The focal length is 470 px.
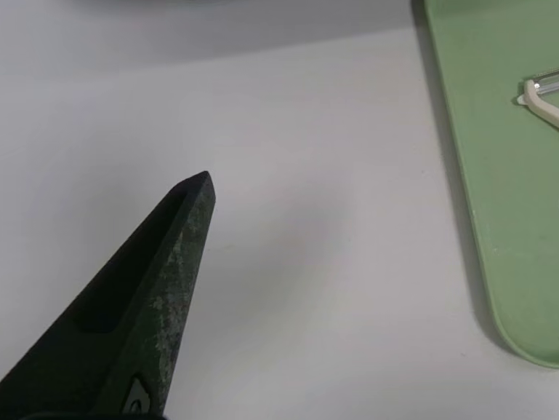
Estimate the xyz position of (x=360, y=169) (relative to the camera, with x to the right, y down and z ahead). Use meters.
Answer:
(0.051, -0.025, 0.287)

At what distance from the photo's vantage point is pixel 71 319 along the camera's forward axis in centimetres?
8.0

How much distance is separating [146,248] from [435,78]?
0.823 feet

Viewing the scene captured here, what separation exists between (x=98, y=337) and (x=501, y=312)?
0.767 ft

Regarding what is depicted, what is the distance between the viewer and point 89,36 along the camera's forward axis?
34.6cm

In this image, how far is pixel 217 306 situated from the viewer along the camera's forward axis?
28.4 cm

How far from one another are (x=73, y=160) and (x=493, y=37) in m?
0.285

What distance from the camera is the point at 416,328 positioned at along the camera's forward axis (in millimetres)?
258

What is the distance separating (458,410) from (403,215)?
0.371 feet

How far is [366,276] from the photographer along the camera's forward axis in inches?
10.66

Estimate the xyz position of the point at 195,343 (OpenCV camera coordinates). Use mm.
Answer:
(-47, 77, 281)

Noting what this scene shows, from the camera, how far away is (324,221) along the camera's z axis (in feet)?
0.929

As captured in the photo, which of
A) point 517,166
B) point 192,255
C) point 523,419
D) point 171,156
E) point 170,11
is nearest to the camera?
point 192,255

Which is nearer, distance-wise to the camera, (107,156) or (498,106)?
(498,106)

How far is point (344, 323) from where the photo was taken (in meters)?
0.267

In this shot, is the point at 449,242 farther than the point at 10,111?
No

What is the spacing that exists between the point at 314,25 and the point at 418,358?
224 millimetres

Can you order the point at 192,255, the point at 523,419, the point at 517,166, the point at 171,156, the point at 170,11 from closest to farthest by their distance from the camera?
the point at 192,255, the point at 523,419, the point at 517,166, the point at 171,156, the point at 170,11

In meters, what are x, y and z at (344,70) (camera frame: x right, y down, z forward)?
(0.044, -0.091, 0.304)

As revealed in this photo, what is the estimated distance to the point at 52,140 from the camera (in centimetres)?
33.0

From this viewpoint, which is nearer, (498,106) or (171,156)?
(498,106)

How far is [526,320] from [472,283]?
0.036 metres

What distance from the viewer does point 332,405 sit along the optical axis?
0.258 m
